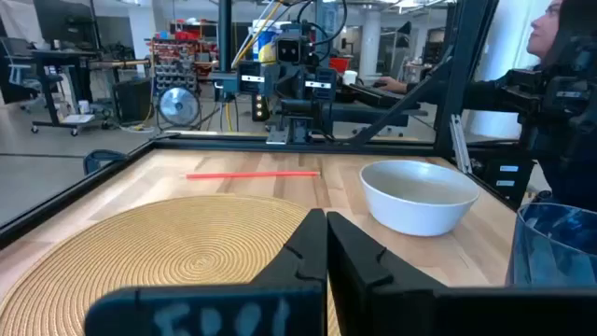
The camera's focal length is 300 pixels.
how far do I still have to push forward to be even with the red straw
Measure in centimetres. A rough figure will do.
33 centimeters
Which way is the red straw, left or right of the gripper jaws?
left
